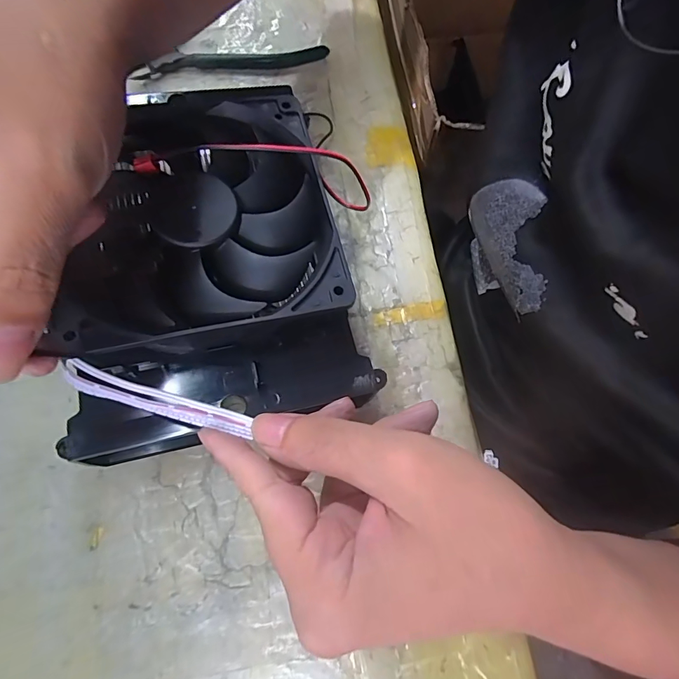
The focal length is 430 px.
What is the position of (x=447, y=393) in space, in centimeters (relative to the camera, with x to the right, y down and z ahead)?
(6.4, 3.2, 25.3)

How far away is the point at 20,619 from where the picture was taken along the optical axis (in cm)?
20.5

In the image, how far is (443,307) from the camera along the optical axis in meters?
0.271

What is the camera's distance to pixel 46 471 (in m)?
0.228

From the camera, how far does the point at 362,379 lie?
0.198 m

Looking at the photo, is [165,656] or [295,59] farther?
[295,59]

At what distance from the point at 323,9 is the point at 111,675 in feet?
1.527

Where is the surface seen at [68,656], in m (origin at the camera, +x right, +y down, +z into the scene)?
(-0.127, 0.149, 0.201)

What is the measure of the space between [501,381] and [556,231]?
0.129 m

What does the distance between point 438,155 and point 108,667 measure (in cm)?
62.5

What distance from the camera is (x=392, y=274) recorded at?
27.5 centimetres

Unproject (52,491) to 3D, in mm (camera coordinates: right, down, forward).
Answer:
(-151, 80, 226)

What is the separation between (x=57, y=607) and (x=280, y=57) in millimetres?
377

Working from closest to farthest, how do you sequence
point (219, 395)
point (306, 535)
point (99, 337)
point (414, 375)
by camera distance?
point (306, 535) → point (99, 337) → point (219, 395) → point (414, 375)

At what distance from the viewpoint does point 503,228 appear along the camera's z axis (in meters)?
0.239

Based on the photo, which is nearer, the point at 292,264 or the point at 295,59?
the point at 292,264

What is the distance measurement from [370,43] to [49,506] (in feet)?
1.281

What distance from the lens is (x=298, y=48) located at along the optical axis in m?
0.337

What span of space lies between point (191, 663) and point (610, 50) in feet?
1.071

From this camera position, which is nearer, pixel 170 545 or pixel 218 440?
pixel 218 440

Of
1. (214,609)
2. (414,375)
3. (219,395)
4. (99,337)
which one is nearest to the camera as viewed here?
(99,337)

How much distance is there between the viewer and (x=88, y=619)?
0.679 feet

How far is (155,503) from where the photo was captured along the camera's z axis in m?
0.227
